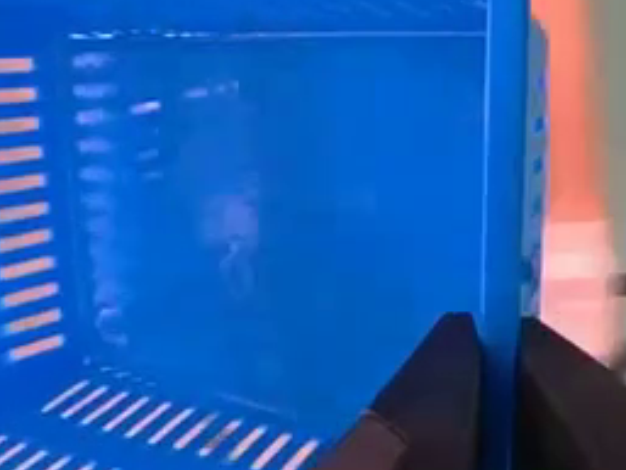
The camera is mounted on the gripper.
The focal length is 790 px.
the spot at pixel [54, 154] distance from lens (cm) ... 21.7
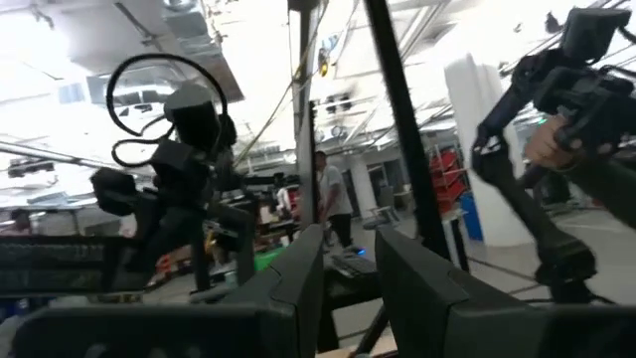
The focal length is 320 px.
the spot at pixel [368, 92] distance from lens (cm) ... 493.5
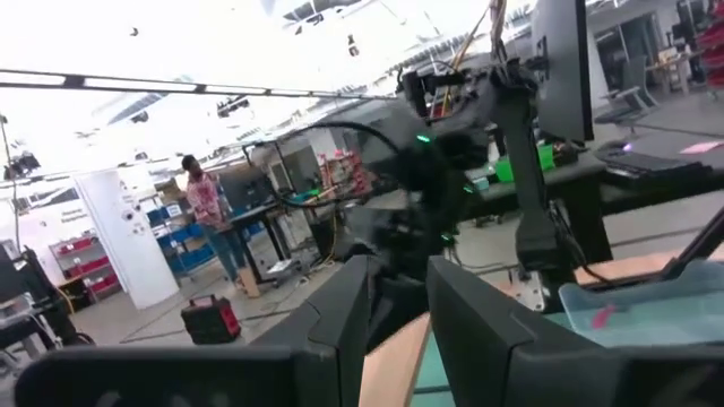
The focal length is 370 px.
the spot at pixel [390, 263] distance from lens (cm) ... 34.8
